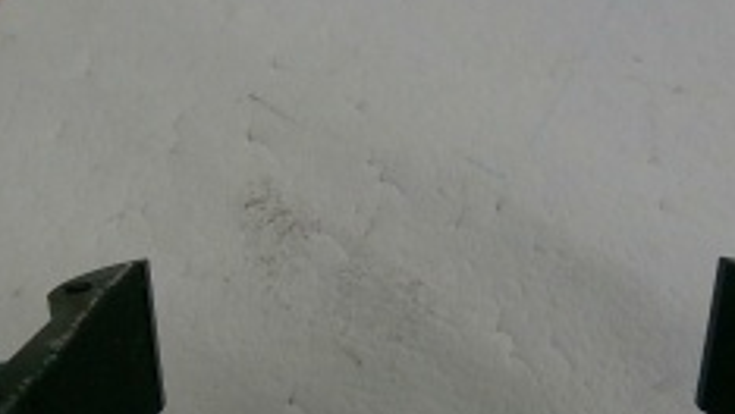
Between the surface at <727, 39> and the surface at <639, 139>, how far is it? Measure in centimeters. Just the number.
3.9

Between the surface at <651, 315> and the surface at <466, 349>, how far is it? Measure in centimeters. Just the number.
4.1

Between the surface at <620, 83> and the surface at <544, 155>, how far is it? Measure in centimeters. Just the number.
2.9

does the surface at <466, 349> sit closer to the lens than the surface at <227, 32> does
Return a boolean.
True

